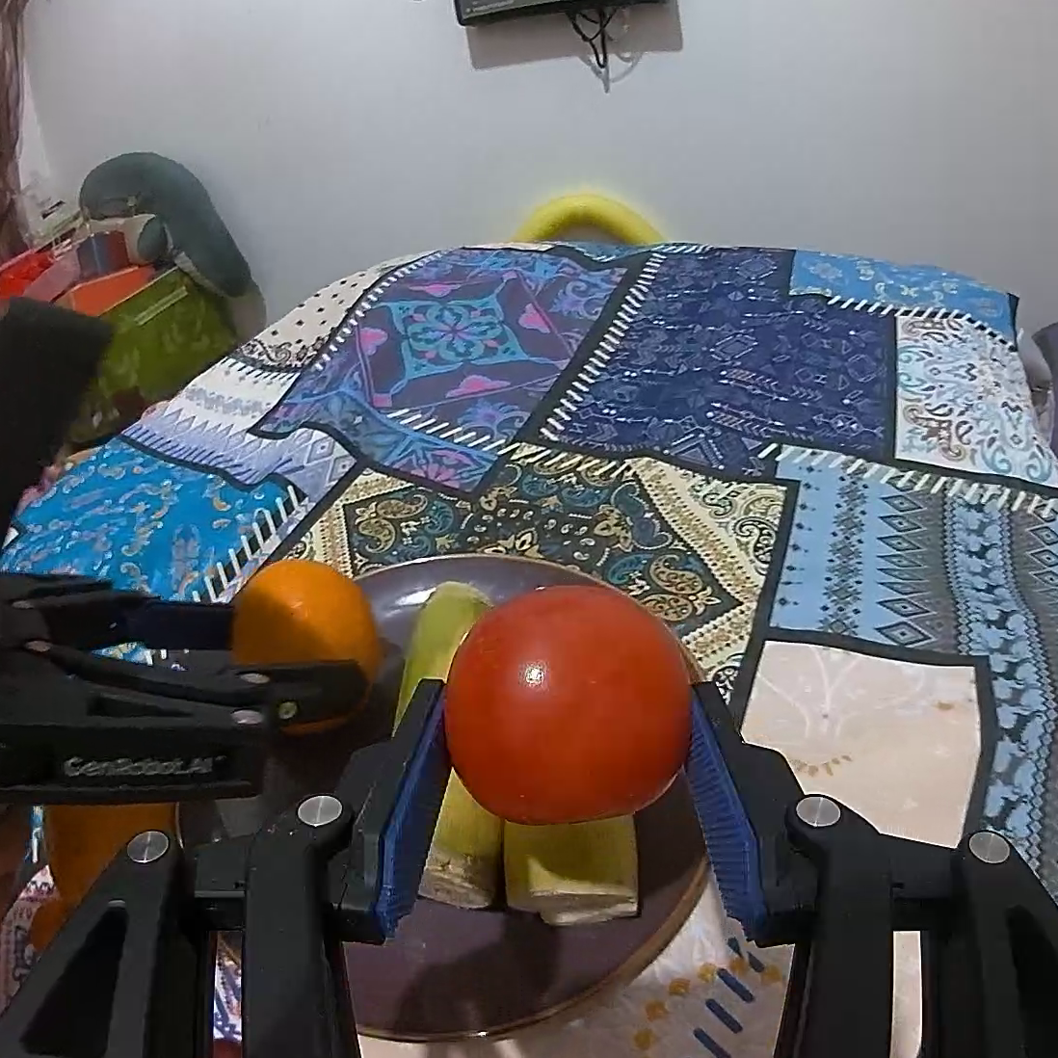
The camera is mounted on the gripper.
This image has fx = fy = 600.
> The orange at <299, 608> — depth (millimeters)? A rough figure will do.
185
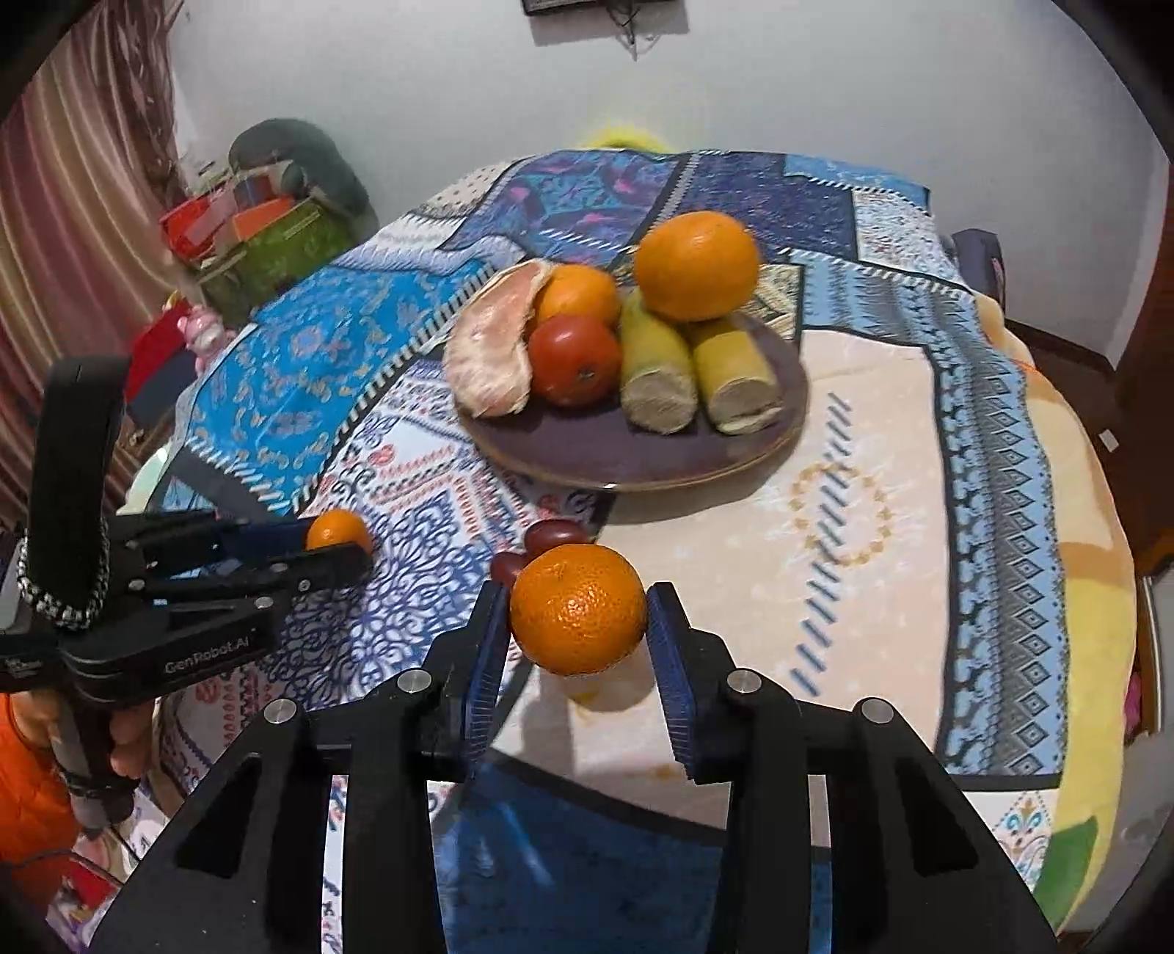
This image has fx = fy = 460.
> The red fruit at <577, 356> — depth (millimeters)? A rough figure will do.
210
